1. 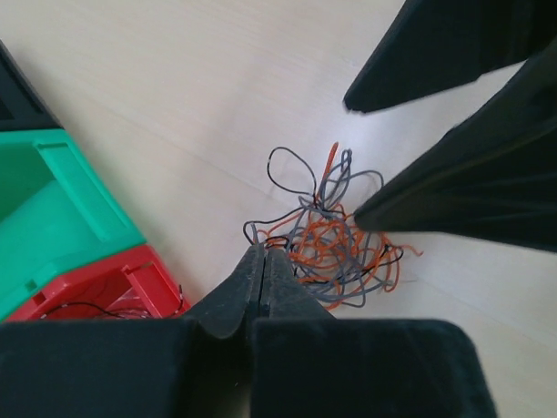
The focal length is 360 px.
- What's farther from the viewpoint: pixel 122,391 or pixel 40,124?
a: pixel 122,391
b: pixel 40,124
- b
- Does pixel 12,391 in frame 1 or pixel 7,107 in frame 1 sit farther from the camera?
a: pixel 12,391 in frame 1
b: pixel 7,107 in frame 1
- b
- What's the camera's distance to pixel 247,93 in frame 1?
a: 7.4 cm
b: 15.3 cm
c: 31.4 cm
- c
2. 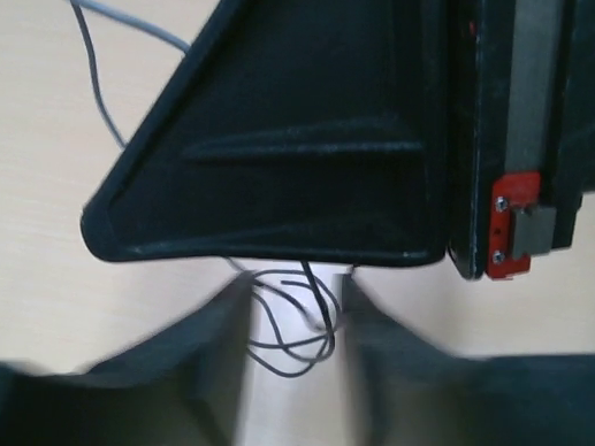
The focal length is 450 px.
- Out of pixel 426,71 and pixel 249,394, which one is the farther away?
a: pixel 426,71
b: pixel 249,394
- b
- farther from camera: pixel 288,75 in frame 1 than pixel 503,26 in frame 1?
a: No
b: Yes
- b
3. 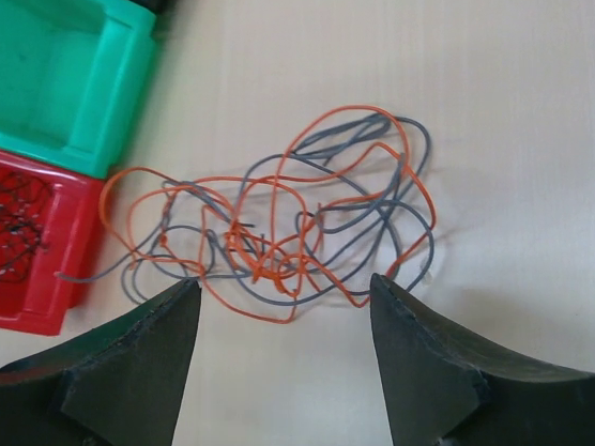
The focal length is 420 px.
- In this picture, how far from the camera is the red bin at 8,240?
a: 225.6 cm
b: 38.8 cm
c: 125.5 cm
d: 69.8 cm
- b
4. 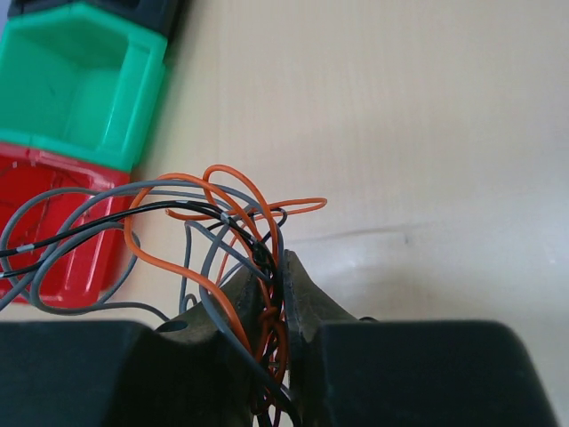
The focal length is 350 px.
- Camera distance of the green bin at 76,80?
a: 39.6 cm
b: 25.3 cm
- a
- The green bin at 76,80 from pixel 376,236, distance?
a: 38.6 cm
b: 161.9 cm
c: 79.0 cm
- a
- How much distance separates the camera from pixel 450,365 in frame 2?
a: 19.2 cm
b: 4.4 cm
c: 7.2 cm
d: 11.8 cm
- c
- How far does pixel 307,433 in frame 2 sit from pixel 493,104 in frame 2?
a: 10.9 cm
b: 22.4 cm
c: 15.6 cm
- b
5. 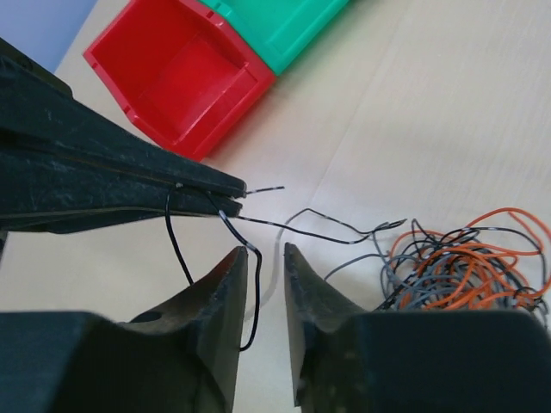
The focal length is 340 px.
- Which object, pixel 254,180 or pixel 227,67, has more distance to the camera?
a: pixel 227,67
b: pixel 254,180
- a
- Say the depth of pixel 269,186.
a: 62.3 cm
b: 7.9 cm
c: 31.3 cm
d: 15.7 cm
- c
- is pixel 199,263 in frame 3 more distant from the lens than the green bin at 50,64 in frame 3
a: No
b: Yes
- a
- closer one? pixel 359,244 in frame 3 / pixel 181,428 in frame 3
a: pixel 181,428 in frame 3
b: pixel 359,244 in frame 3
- b
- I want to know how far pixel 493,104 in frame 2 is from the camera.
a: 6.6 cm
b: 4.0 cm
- a
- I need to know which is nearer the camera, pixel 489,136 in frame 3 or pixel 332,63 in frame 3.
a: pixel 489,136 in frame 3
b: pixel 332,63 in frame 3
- a
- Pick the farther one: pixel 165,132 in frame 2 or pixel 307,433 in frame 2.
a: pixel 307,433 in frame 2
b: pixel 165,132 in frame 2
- a
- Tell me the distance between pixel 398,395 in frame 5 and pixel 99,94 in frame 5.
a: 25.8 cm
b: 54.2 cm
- b
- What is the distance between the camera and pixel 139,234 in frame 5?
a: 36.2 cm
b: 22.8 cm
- a
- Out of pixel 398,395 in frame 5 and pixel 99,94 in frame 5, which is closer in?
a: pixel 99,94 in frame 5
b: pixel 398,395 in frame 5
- b
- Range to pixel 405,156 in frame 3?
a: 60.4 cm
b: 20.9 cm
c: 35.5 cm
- b
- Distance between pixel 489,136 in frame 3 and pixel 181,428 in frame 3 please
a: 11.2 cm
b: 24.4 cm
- b
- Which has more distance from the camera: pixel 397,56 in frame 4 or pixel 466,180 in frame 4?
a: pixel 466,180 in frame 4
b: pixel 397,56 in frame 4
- b
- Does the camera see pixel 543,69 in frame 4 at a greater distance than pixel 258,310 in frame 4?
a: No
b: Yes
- b
